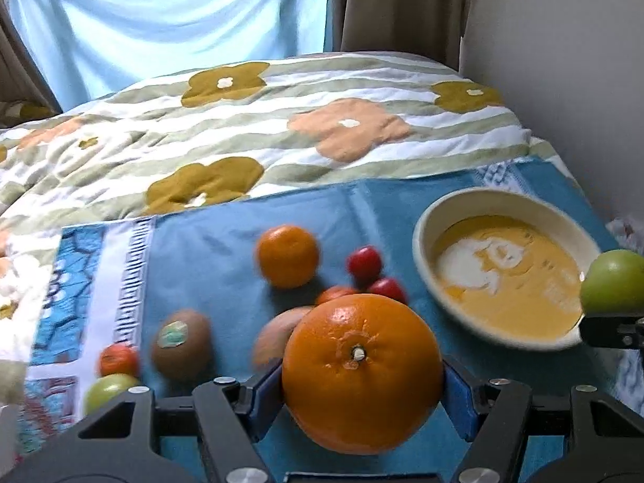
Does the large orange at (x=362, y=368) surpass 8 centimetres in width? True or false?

False

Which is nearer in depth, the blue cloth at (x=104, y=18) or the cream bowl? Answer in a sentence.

Pretty sure it's the cream bowl.

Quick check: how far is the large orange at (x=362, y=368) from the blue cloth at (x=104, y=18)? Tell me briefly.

Around 167.3 centimetres, point to point.

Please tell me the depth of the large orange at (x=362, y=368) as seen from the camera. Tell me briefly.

Maybe 12.0 centimetres.

